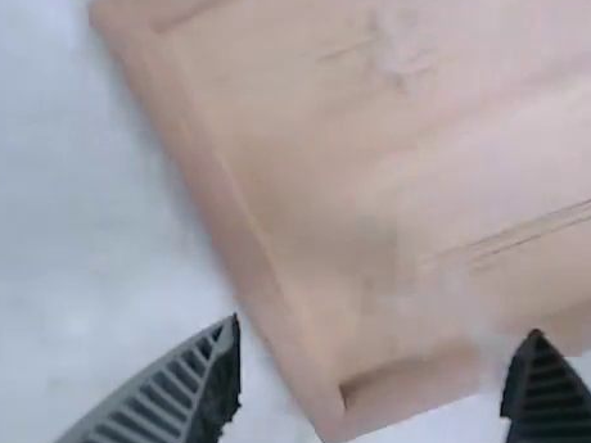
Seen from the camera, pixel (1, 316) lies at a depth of 14.2 cm.
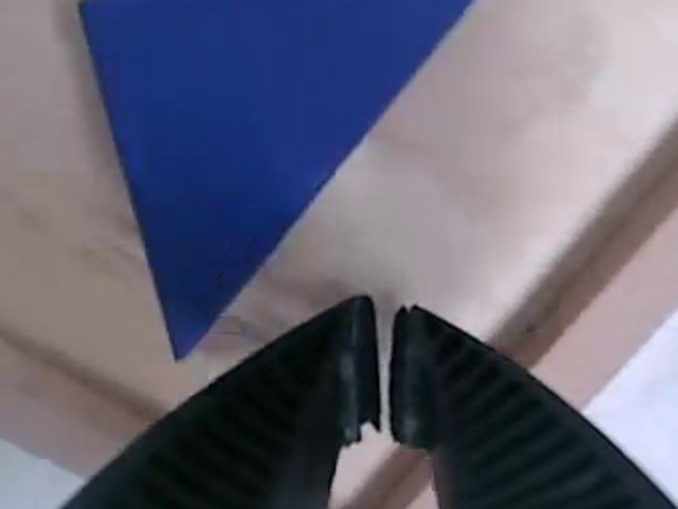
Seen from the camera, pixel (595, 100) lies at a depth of 11.9 cm.
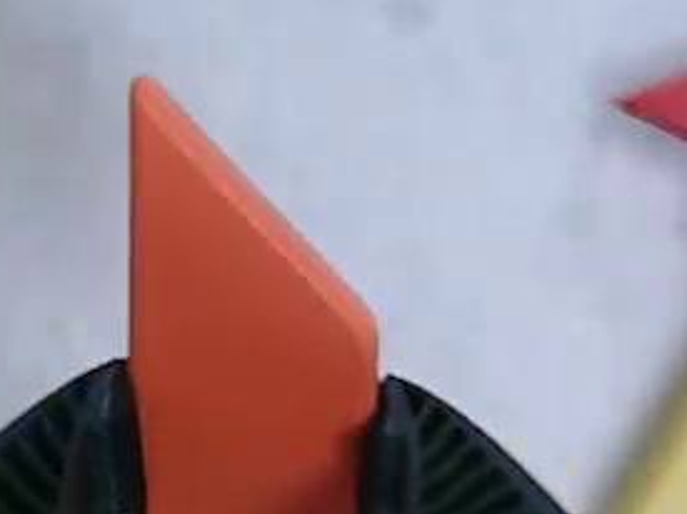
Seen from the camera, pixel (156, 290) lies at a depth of 12.2 cm.
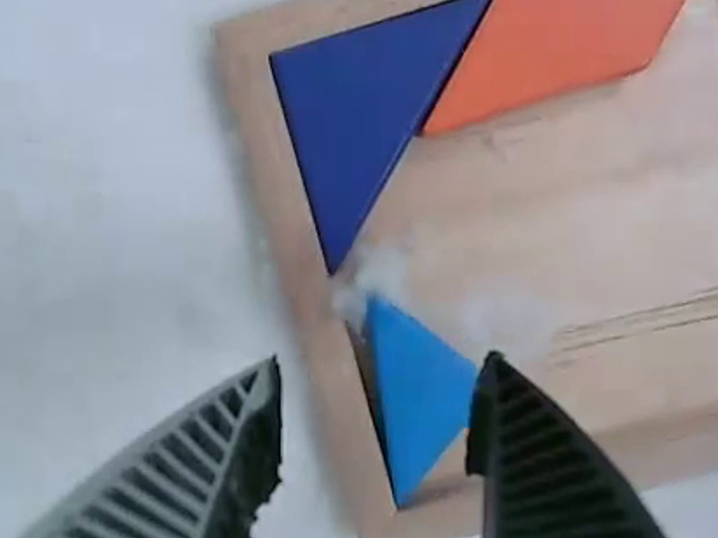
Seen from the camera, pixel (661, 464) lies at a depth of 17.7 cm.
